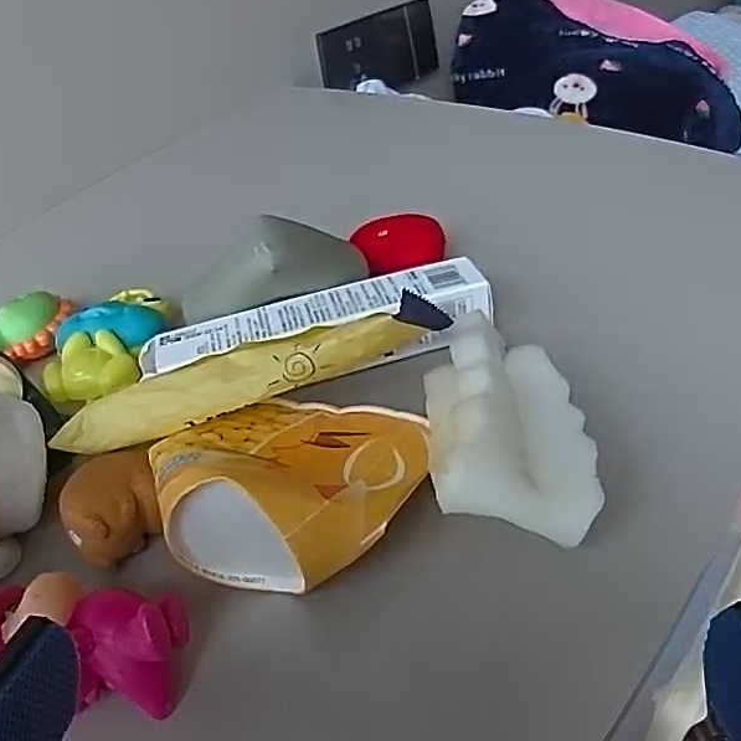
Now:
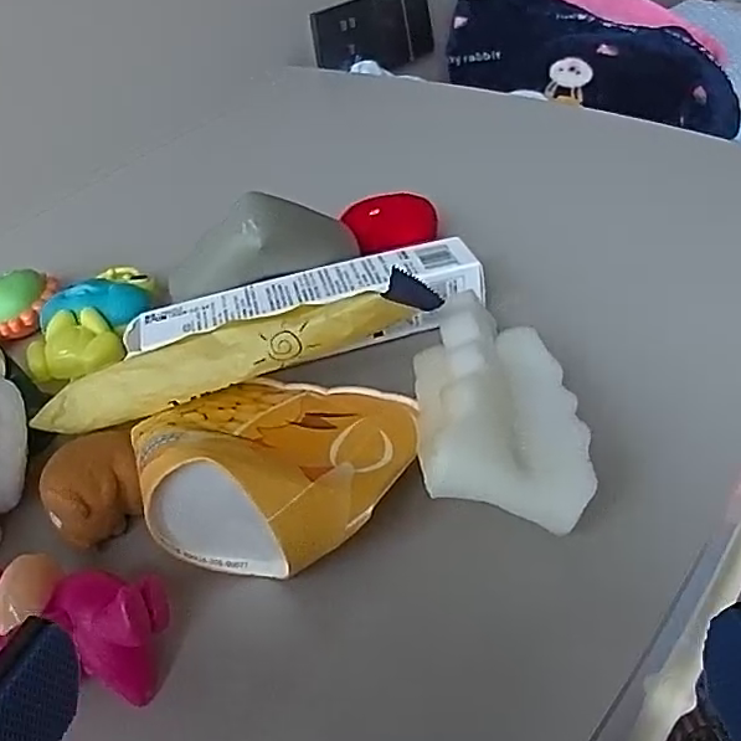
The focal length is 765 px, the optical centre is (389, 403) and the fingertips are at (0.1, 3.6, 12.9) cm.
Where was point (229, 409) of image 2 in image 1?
[244, 429]
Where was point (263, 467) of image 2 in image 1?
[279, 485]
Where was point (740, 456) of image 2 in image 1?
out of view
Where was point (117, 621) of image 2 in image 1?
[138, 637]
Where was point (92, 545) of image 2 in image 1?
[111, 563]
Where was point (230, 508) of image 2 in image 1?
[247, 526]
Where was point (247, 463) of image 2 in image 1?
[263, 482]
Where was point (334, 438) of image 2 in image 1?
[347, 457]
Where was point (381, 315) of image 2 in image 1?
[392, 336]
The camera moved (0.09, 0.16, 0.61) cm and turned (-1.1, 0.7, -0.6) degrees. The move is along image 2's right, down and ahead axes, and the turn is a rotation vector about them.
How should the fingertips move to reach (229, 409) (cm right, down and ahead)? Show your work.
In image 1: (244, 429)
Lens distortion: small
Corrected for the turn = (244, 429) rotated by (1.1, -0.7, 0.6) degrees = (234, 413)
Parallax in x = 234 - 229 = 5 px, too small to triangulate
Estimated depth ~ 24.8 cm
Right of the camera = (x - centre x) * depth / focal length = (229 - 389) * 24.8 / 765 = -5.2 cm
Down from the camera = (y - centre y) * depth / focal length = (409 - 403) * 24.8 / 765 = 0.2 cm
From the fingertips = (right, down, depth) - fingertips = (-5.2, 0.2, 24.8) - (0.1, 3.6, 12.9) = (-5.3, -3.4, 11.9) cm
Is that point where the fingertips would close? no
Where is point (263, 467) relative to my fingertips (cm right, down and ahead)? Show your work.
In image 1: (279, 485)
Lens distortion: small
Corrected for the turn = (279, 485) rotated by (1.1, -0.7, 0.6) degrees = (269, 469)
Parallax in x = 269 - 263 = 6 px, too small to triangulate
Estimated depth ~ 20.0 cm
Right of the camera = (x - centre x) * depth / focal length = (263 - 389) * 20.0 / 765 = -3.3 cm
Down from the camera = (y - centre y) * depth / focal length = (467 - 403) * 20.0 / 765 = 1.7 cm
From the fingertips = (right, down, depth) - fingertips = (-3.3, 1.7, 20.0) - (0.1, 3.6, 12.9) = (-3.4, -1.9, 7.1) cm
Is that point where the fingertips would close? no
